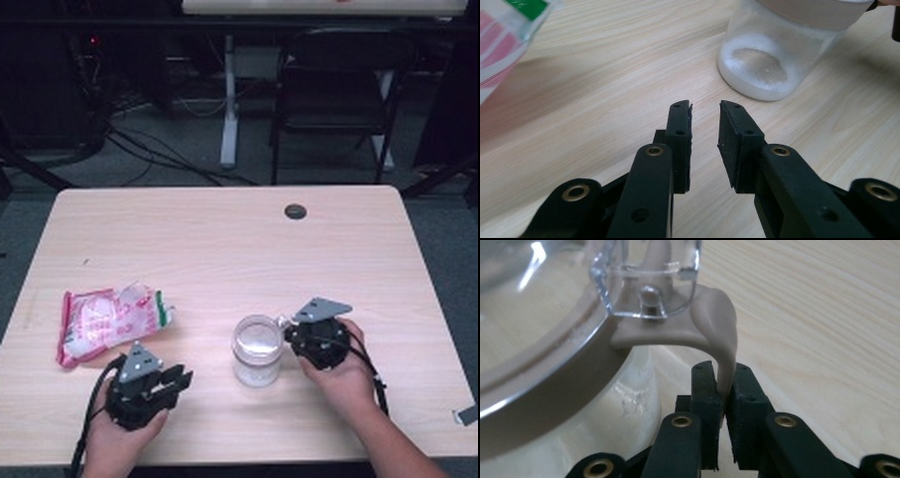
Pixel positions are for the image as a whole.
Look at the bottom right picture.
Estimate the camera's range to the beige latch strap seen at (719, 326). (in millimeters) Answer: 75 mm
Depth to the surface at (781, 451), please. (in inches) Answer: 2.3 in
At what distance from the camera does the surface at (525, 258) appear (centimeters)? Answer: 19.9 cm
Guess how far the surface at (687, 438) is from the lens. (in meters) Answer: 0.063 m
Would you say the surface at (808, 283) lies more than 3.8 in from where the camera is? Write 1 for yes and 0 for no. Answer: 1
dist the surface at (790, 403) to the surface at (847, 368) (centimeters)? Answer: 4.9 cm
